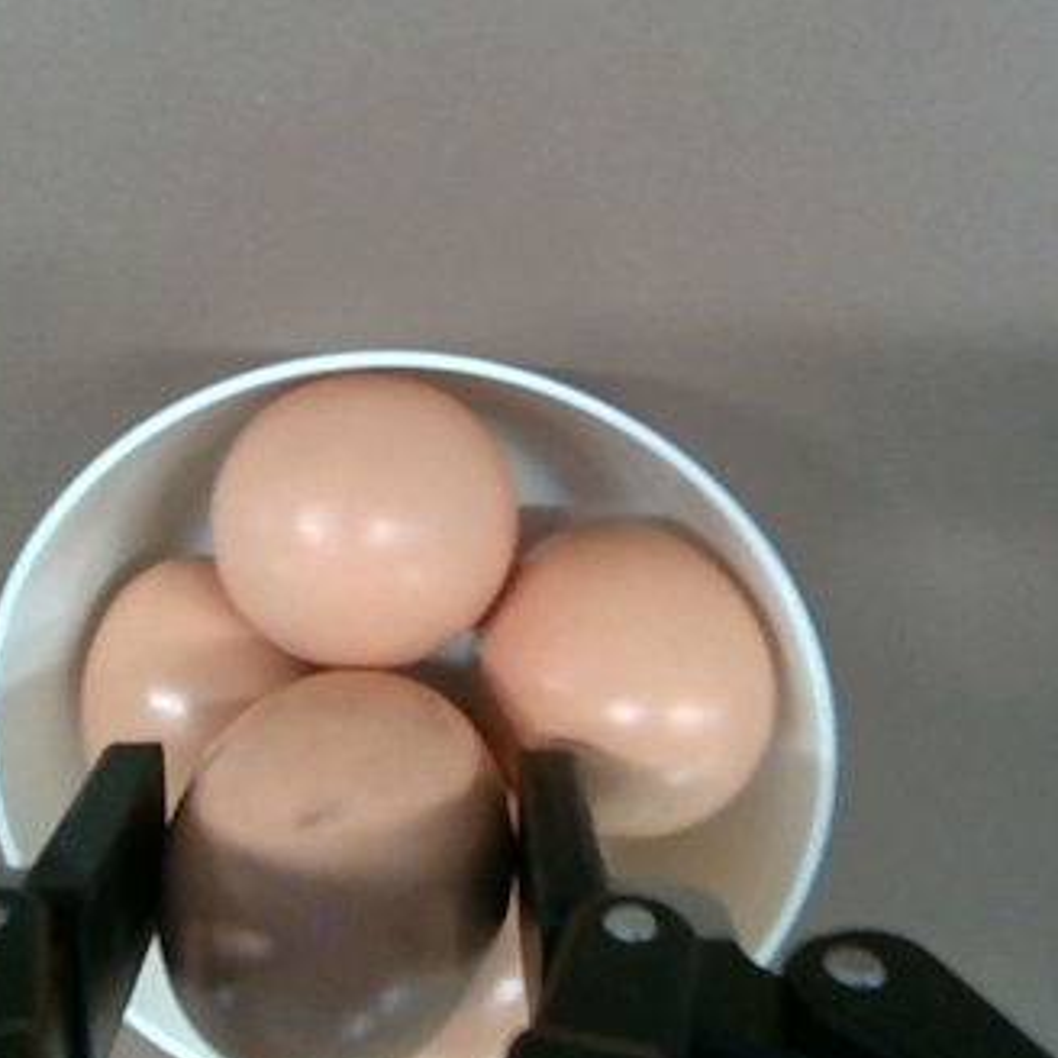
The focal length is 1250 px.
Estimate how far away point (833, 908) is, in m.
0.225
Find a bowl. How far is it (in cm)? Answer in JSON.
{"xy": [588, 462], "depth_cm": 18.3}
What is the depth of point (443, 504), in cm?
16.0
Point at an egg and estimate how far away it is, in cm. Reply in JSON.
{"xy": [366, 517], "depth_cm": 15.8}
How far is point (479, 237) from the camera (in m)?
0.203
